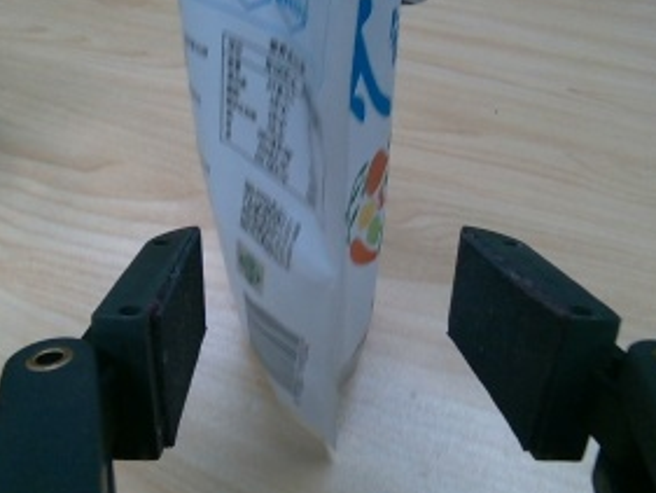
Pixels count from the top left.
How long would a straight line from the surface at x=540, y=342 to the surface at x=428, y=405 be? 10 cm
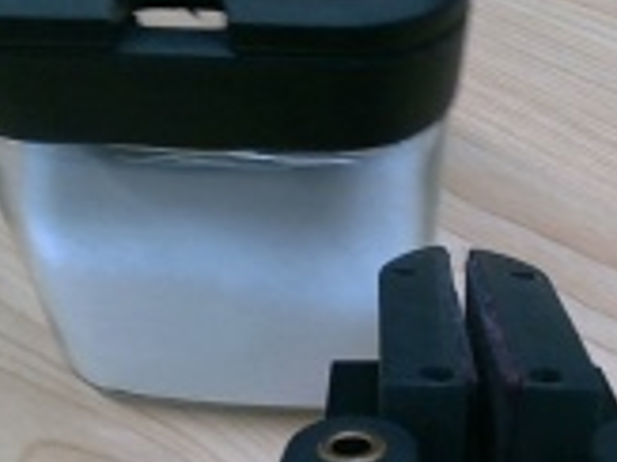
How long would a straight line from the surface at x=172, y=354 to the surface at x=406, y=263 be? 5 cm
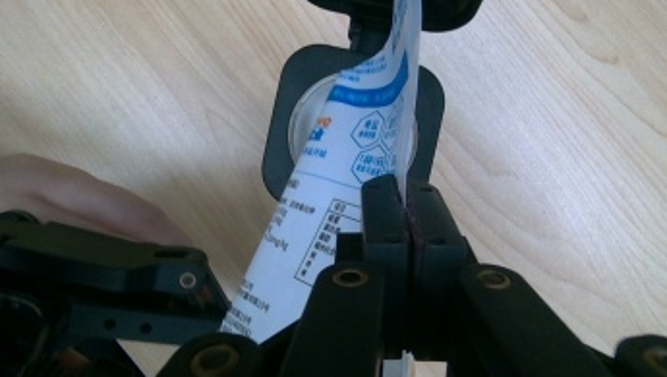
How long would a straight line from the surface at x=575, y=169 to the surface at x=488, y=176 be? 6 cm
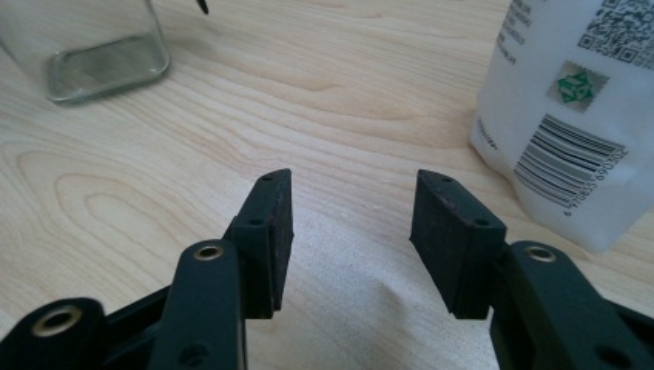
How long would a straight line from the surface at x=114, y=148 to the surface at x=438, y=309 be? 16 cm
